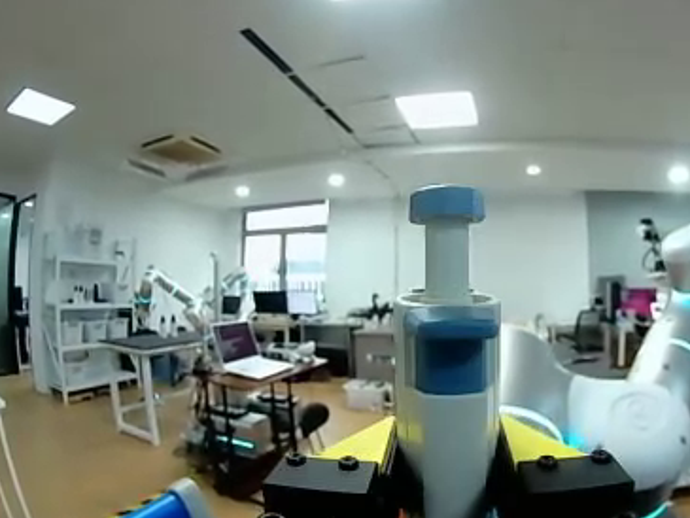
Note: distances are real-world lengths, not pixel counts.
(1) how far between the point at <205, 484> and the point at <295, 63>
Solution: roughly 2.69 m
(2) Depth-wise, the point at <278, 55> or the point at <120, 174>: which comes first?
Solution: the point at <278, 55>
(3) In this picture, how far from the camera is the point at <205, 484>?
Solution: roughly 2.07 m
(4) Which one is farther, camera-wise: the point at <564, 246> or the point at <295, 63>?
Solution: the point at <564, 246>
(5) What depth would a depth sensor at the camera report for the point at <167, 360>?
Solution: roughly 4.50 m
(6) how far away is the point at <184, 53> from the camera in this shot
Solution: roughly 2.21 m
